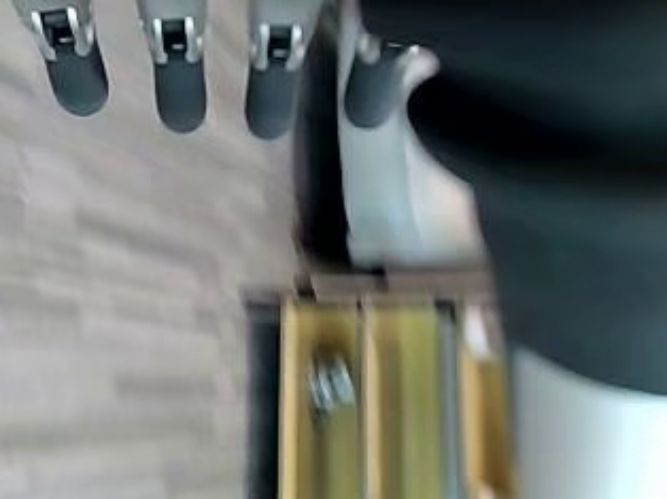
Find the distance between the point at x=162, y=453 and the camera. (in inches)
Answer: Maybe 44.5 inches.
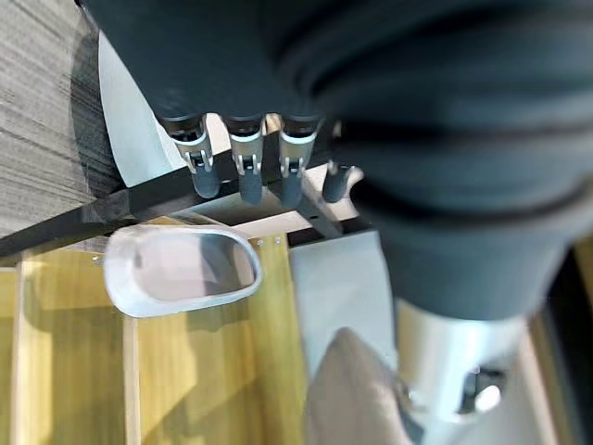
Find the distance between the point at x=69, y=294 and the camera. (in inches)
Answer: Maybe 14.5 inches.
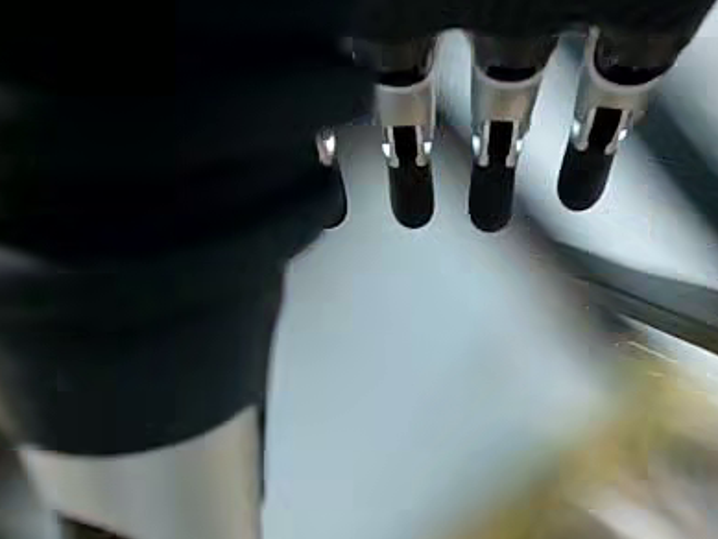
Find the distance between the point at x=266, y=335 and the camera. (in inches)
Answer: Maybe 2.6 inches.
